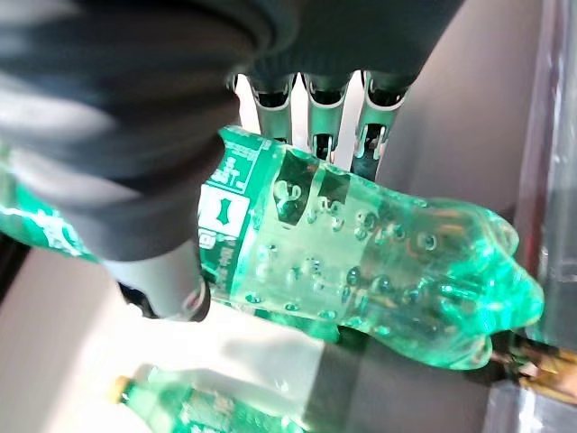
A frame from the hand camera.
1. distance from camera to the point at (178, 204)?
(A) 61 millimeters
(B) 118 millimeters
(A)
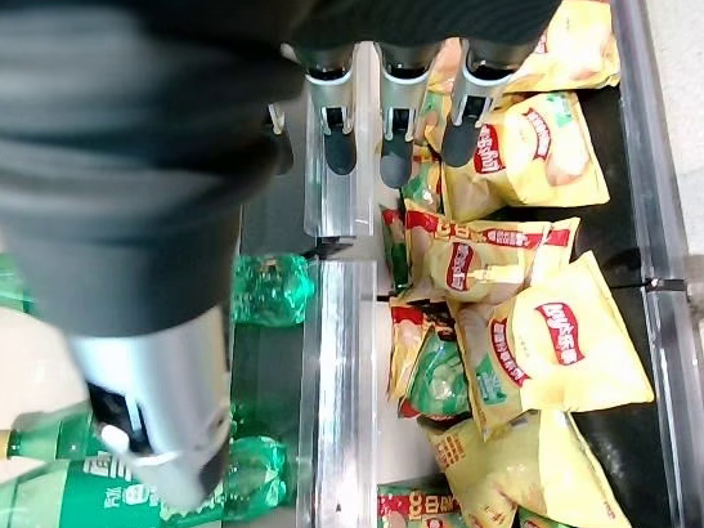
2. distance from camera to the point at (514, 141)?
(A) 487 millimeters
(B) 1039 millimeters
(A)
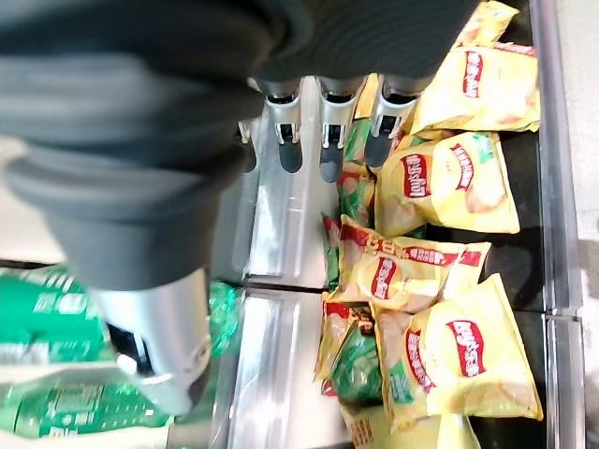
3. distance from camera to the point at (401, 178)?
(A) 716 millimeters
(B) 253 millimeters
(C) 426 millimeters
(C)
